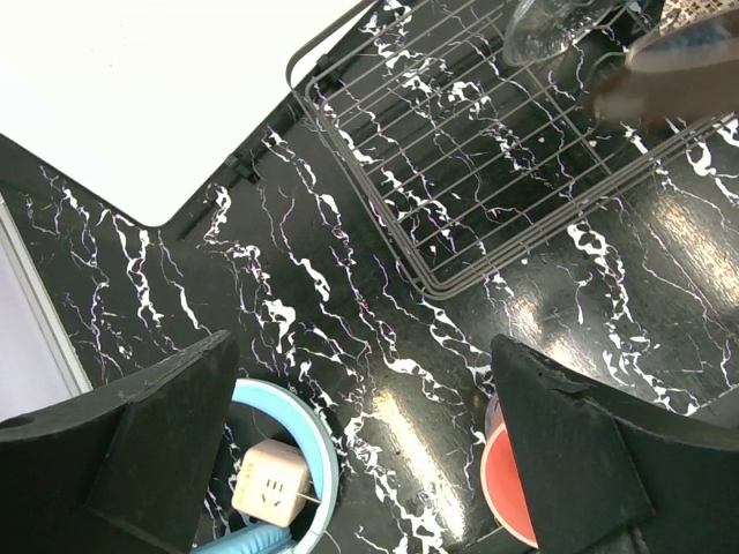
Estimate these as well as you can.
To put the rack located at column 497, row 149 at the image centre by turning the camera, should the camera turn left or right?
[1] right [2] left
1
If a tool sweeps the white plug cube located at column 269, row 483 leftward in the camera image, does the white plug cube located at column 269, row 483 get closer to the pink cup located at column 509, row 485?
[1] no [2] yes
1
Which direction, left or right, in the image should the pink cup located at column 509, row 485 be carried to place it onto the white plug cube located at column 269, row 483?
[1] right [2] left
2
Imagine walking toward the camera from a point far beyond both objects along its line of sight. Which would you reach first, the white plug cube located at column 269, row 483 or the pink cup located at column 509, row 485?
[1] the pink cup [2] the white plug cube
2
